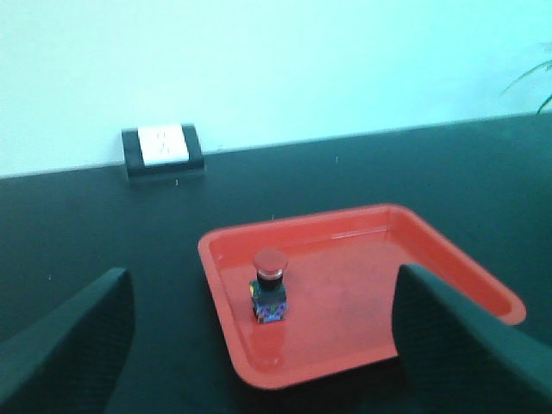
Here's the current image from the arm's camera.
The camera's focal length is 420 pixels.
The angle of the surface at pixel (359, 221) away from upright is 20°.
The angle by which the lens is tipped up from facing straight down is 60°.
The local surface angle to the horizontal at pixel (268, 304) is 84°.
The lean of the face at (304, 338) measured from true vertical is 89°.
